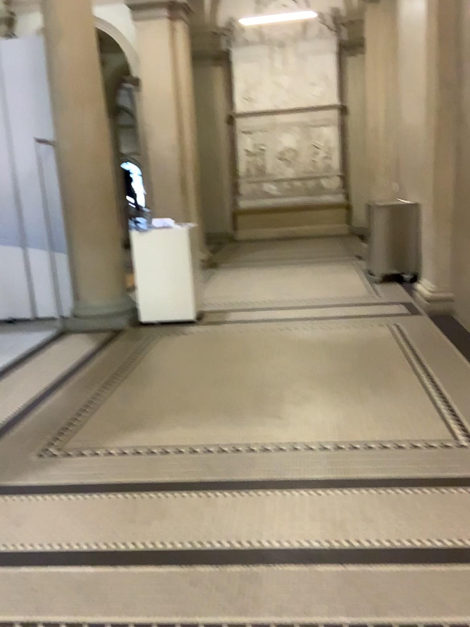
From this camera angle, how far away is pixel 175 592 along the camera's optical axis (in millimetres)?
2330

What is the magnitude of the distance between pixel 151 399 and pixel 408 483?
6.59 ft

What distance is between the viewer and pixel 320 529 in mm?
2666

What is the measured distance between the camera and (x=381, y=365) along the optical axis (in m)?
4.74

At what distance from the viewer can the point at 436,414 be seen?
382cm

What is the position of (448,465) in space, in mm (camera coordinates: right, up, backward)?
(1056, -755, -3146)

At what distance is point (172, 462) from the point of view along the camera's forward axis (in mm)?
3430

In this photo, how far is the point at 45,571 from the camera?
2473 millimetres

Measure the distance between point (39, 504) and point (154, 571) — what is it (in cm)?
86

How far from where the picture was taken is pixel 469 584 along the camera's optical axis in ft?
7.22

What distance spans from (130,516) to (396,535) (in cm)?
117

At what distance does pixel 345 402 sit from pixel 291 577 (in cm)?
192

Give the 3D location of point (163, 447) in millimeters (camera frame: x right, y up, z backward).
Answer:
(-404, -762, -3646)

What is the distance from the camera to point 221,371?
4846mm

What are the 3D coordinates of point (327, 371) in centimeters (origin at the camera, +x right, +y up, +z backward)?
(68, -43, -469)

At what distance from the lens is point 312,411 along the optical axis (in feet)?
13.2
